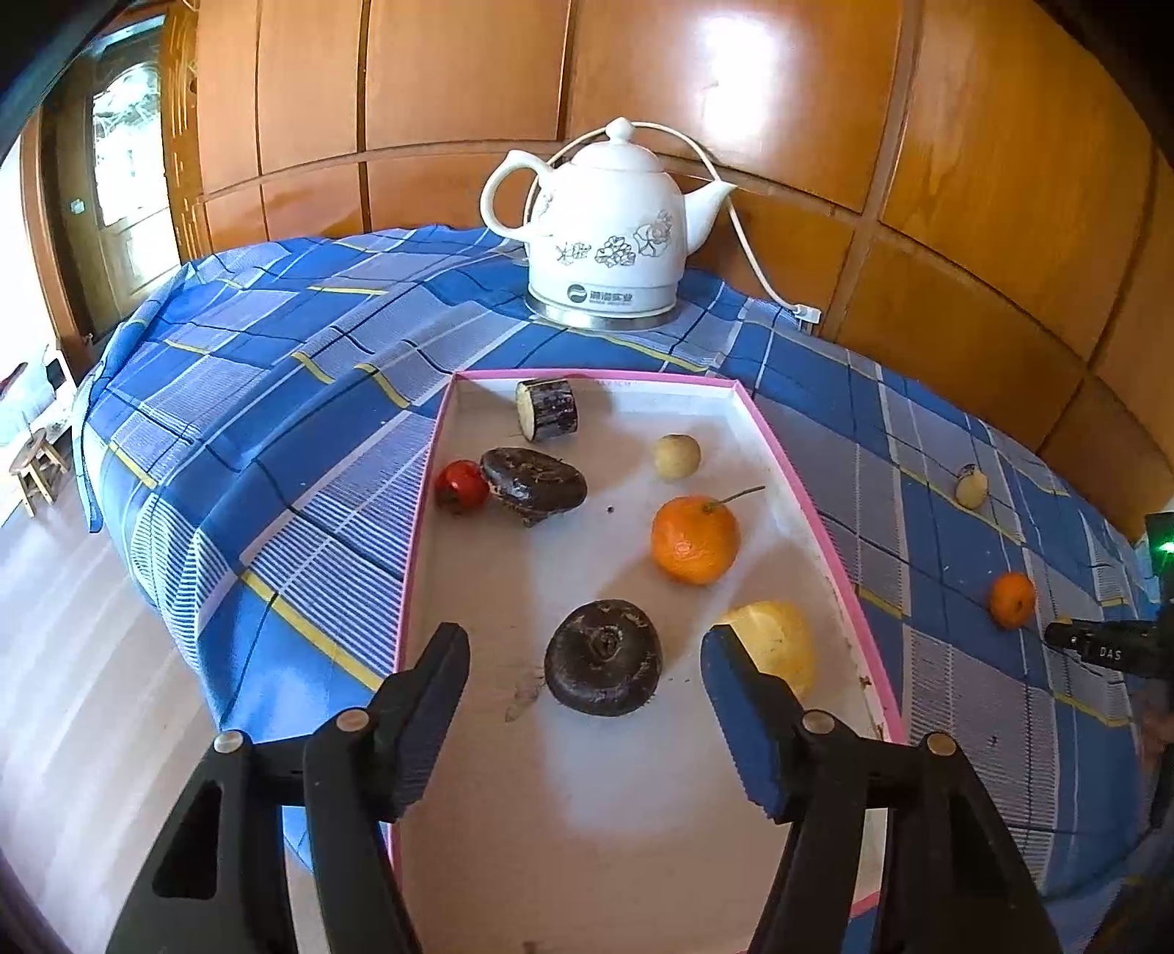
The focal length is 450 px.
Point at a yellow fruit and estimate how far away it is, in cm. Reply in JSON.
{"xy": [772, 630], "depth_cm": 16.1}
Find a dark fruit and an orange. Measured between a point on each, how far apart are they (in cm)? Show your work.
Dark fruit: pixel (605, 664), depth: about 15.4 cm
Orange: pixel (695, 531), depth: about 18.9 cm
Difference across the image: about 6.1 cm
Depth difference = 18.9 - 15.4 = 3.5 cm
Distance = sqrt(difference across the image^2 + depth difference^2) = sqrt(6.1^2 + 3.5^2) = 7.0 cm
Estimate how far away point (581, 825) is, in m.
0.133
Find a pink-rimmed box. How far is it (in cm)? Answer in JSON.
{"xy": [560, 829], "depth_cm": 13.1}
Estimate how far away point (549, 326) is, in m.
0.377
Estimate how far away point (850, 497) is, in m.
0.269
